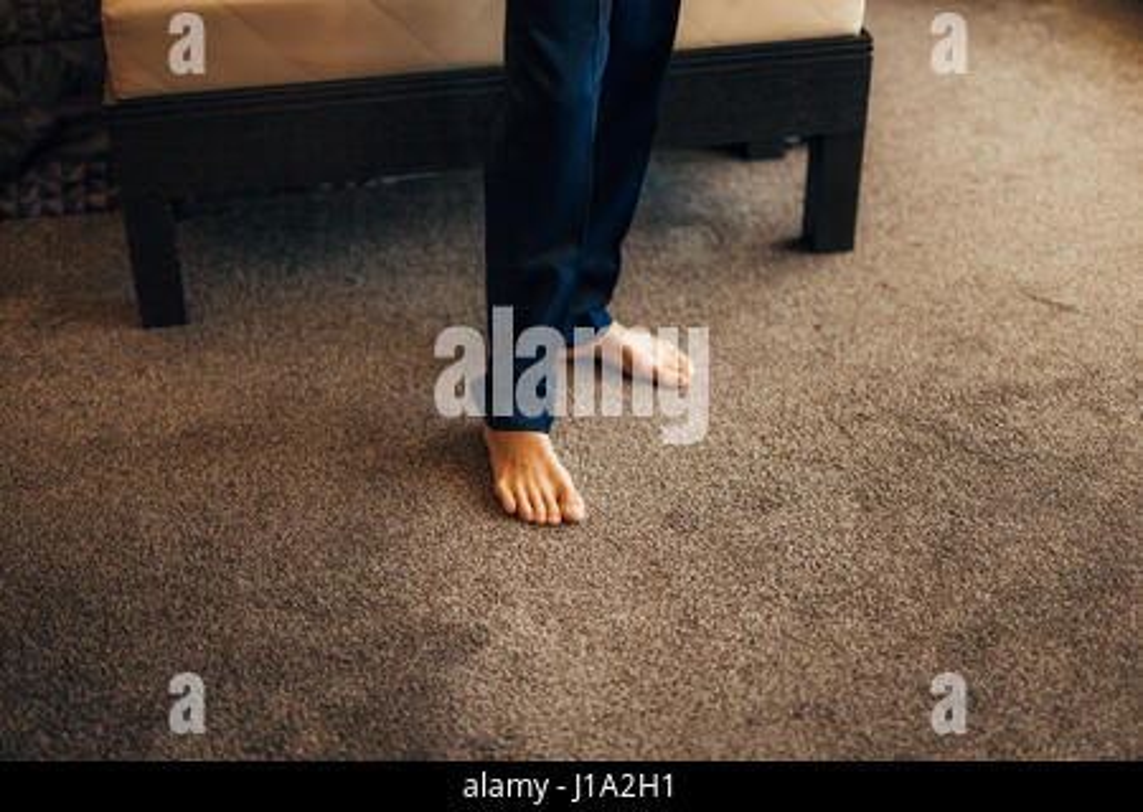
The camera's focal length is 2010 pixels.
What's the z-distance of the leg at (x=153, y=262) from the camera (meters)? 3.718 m.
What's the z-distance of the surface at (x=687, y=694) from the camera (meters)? 2.922 m.
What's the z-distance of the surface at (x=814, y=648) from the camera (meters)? 2.989 m.
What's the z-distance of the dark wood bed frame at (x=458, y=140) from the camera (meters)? 3.721 m.
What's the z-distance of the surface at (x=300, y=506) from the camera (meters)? 3.280 m.
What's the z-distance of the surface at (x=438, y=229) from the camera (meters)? 4.082 m.
